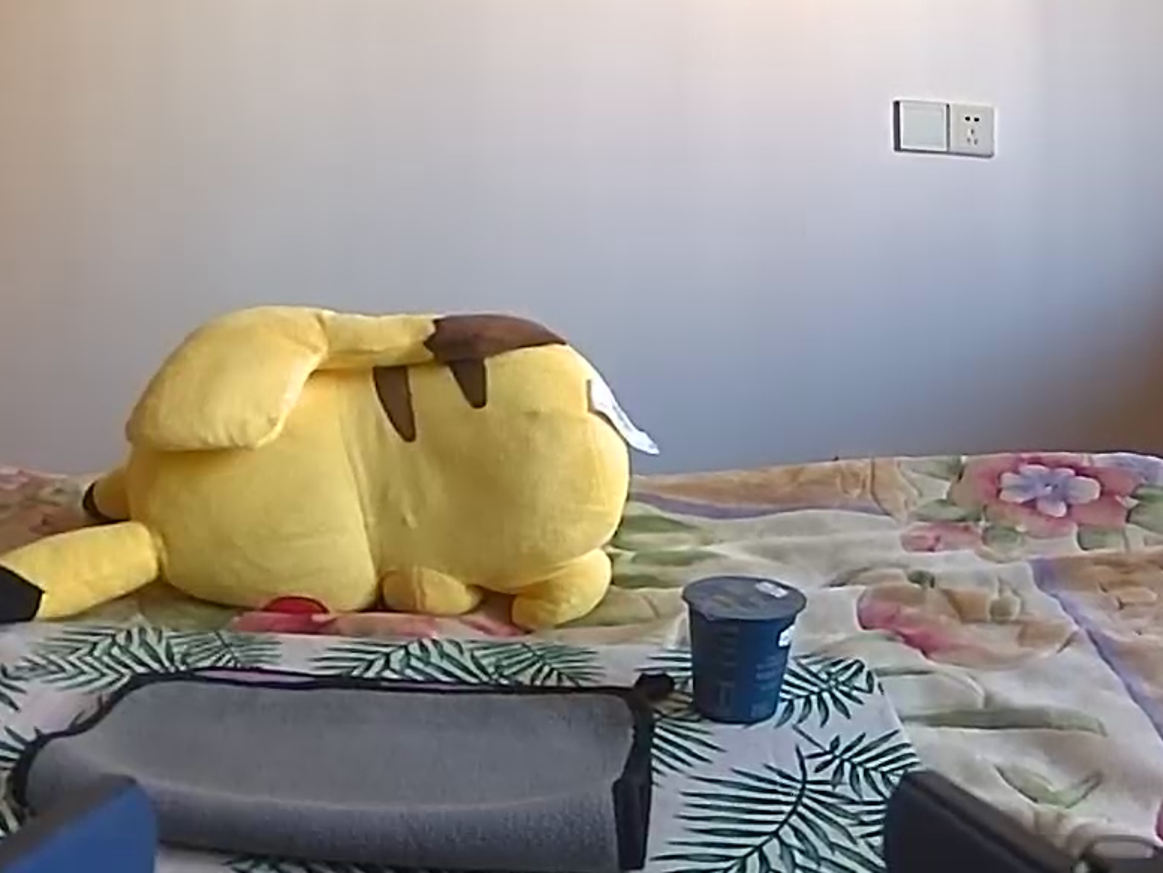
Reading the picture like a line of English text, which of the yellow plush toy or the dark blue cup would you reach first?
The yellow plush toy
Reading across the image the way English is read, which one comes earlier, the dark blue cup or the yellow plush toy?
The yellow plush toy
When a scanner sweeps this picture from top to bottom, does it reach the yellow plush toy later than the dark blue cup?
No
